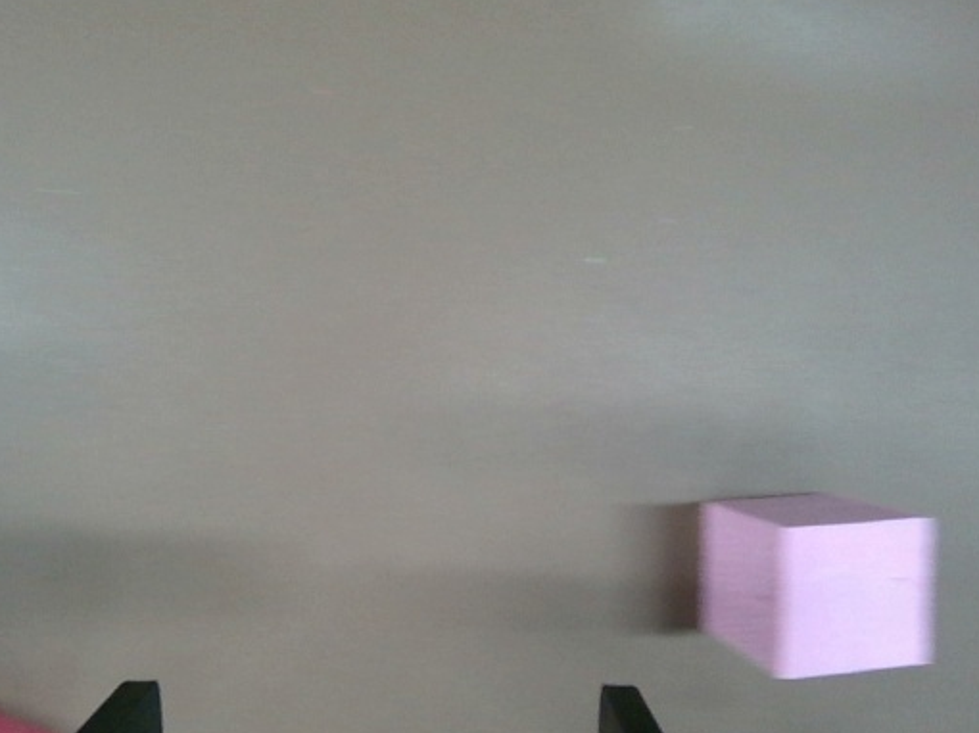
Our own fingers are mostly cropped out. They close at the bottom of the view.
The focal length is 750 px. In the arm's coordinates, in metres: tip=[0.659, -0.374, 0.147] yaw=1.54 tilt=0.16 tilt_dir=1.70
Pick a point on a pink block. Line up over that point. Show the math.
Pink block: at (814, 580)
Spot straight below the gripper: (345, 571)
Error right in the image ~ 0.176 m
Error up in the image ~ 0.000 m
Image right, in the arm's axes = (cos(yaw), sin(yaw)) = (cos(1.54), sin(1.54)) = (0.031, 1.000)
Image up, in the arm's axes = (-sin(yaw), cos(yaw)) = (-1.000, 0.031)
Move = error right * image right + error up * image up = 0.176 * (0.031, 1.000) + 0.000 * (-1.000, 0.031) = (0.005, 0.176) m
New position = tip + move = (0.659, -0.374) + (0.005, 0.176) = (0.664, -0.198) m
Length of the move = sqrt(0.005**2 + 0.176**2) = 0.176 m
Lined up to begin with (within 0.02 m)? 0.176 >= 0.02, so no
